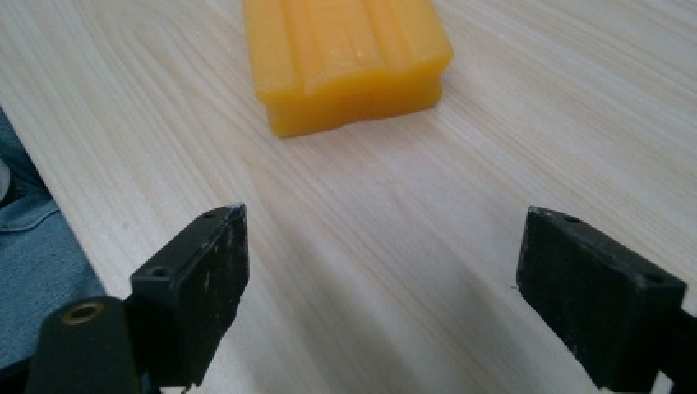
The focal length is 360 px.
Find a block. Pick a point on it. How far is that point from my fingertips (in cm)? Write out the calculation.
Where the fingertips would meet: pixel (376, 217), depth ≈ 11.2 cm
Block: pixel (346, 58), depth ≈ 12.9 cm
Ahead = object depth - fingertip depth = 12.9 - 11.2 = 1.7 cm
Right of the fingertips ≈ -1.0 cm
Down from the fingertips ≈ -5.6 cm
Straight-line distance = sqrt(ahead^2 + right^2 + down^2) = sqrt(1.7^2 + (-1.0)^2 + (-5.6)^2) = 5.9 cm
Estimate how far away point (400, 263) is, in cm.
12.7
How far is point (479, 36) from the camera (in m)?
0.161
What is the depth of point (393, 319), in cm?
11.9
